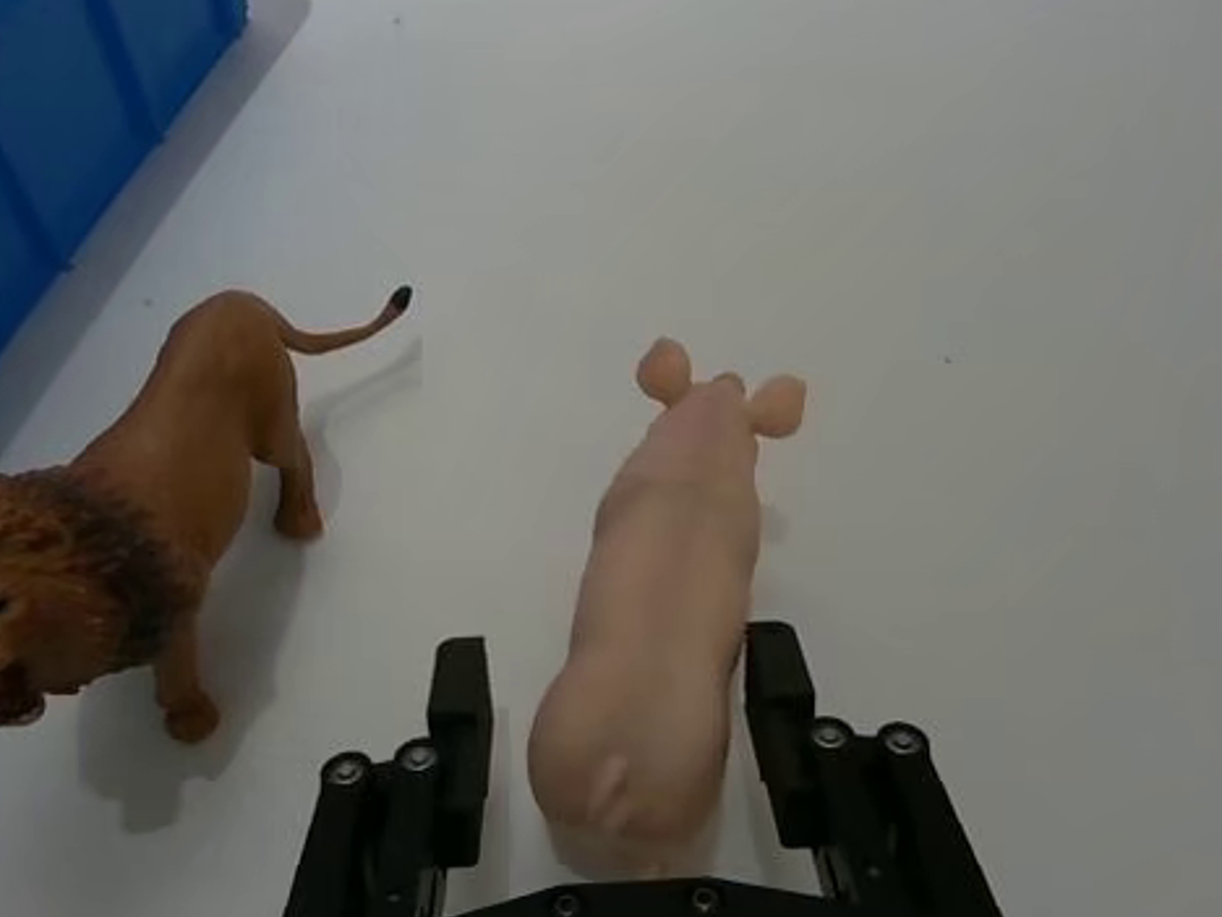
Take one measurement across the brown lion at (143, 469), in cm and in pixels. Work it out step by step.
Real size ≈ 8.1 cm
Endpoints: (8, 724), (239, 290)
Apparent size = sqrt((239 - 8)^2 + (724 - 290)^2) = 492 px
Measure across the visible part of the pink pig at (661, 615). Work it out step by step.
Real size ≈ 2.8 cm
Endpoints: (577, 597), (743, 633)
Apparent size = sqrt((743 - 577)^2 + (633 - 597)^2) = 170 px
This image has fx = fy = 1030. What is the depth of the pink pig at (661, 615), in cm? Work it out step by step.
Depth = focal length * real size / apparent size = 1030 * 2.8 / 170 = 17.0 cm
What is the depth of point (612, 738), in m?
0.153
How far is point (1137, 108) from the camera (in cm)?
31.3
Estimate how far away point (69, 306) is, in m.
0.242
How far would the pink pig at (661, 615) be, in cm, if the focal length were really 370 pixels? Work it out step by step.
Depth = focal length * real size / apparent size = 370 * 2.8 / 170 = 6.1 cm
